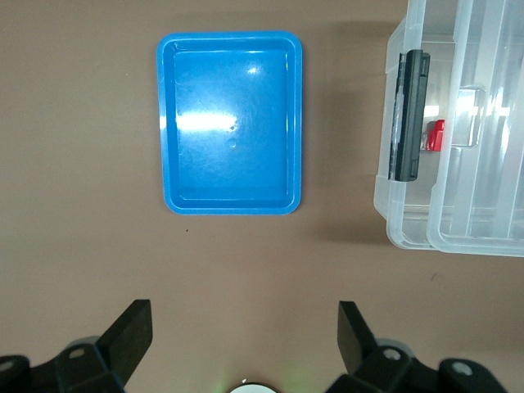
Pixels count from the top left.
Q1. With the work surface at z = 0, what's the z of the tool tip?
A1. About 47.7cm.

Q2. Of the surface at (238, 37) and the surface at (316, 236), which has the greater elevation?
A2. The surface at (238, 37).

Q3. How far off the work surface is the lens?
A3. About 62.8cm.

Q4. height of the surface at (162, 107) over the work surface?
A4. About 2.5cm.

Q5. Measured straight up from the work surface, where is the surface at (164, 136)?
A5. About 2.4cm.

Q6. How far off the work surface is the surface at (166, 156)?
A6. About 2.4cm.

